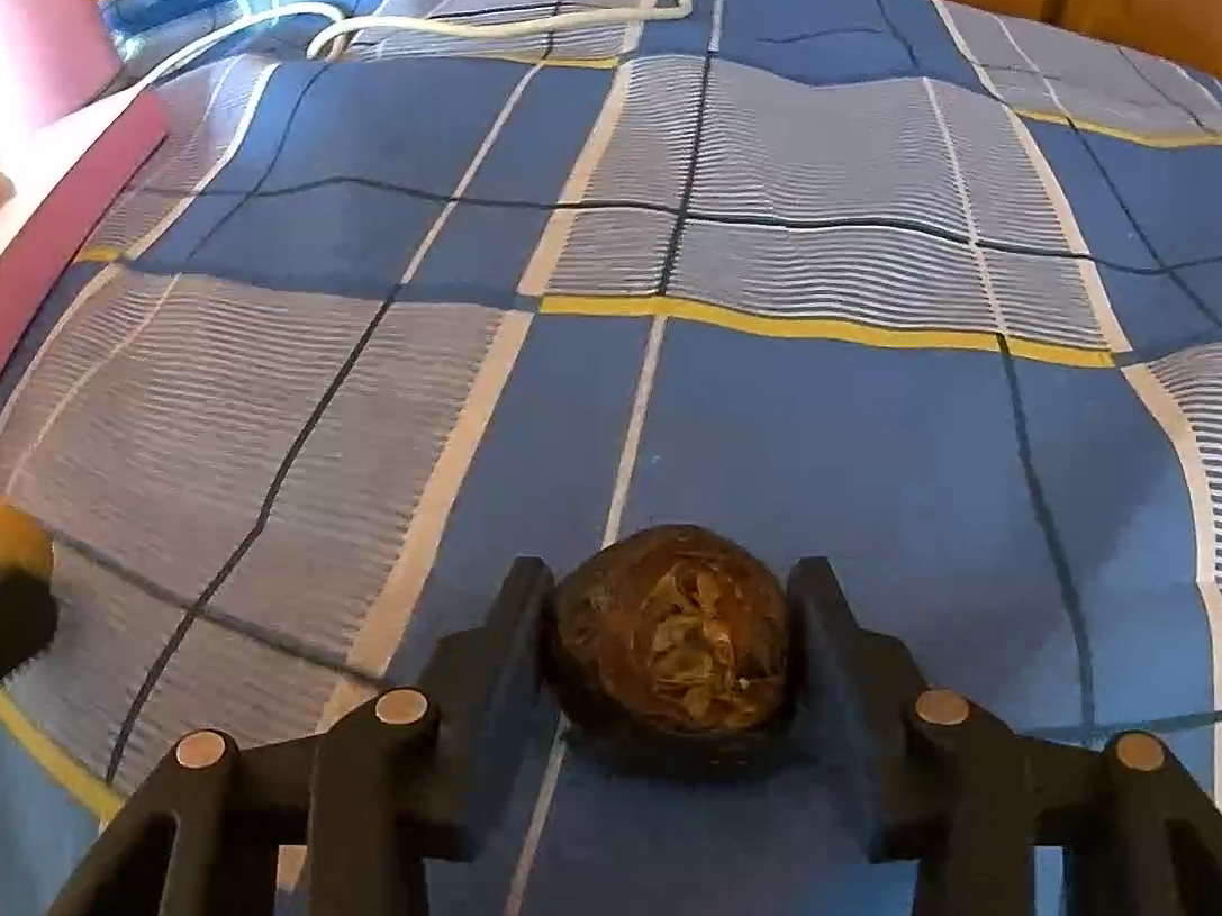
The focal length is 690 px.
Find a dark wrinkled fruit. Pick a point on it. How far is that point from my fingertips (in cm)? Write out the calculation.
Where the fingertips would meet: at (674, 577), depth ≈ 12.9 cm
Dark wrinkled fruit: at (673, 623), depth ≈ 9.9 cm
Ahead = object depth - fingertip depth = 9.9 - 12.9 = -3.0 cm
Right of the fingertips ≈ 0.0 cm
Down from the fingertips ≈ -0.1 cm
Straight-line distance = sqrt(ahead^2 + right^2 + down^2) = sqrt((-3.0)^2 + 0.0^2 + (-0.1)^2) = 3.0 cm
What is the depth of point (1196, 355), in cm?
15.7
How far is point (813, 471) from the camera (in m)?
0.14
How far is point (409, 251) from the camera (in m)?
0.20
